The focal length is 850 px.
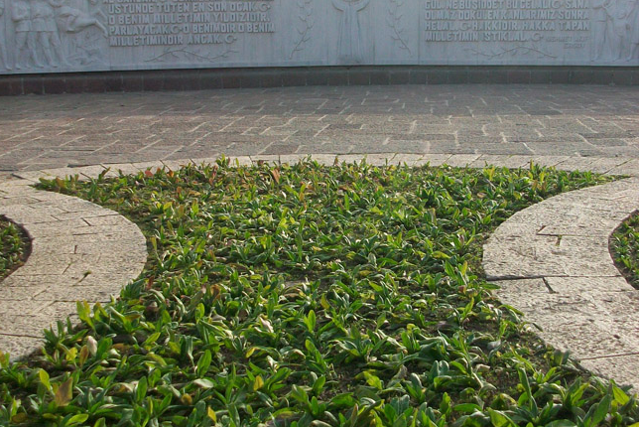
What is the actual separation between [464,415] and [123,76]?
10.2 metres

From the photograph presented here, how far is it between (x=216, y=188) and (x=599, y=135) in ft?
11.5

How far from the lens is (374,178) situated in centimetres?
500

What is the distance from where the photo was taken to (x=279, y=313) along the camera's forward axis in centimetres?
292

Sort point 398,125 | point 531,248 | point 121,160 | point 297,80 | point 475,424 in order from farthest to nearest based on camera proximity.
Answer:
point 297,80, point 398,125, point 121,160, point 531,248, point 475,424

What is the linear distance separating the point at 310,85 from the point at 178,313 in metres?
8.81

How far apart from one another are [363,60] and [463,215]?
8028mm

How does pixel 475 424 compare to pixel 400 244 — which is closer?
pixel 475 424

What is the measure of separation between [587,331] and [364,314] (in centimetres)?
74

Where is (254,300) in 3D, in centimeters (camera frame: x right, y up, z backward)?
(-23, -30, -300)

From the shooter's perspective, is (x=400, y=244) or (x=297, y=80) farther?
(x=297, y=80)

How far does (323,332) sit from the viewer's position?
274 centimetres

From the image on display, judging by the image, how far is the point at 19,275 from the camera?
338 cm

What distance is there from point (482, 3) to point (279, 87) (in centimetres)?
305

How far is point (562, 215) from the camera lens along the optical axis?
13.2 feet

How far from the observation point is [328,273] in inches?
133

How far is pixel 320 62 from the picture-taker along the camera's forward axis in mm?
11841

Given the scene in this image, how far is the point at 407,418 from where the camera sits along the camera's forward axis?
2.14 m

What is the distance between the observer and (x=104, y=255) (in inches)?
142

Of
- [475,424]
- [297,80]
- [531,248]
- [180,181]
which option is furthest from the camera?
[297,80]

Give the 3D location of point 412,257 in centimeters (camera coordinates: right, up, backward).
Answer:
(38, -18, -351)

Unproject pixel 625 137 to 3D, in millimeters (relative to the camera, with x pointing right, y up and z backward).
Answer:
(2455, 608, -6728)
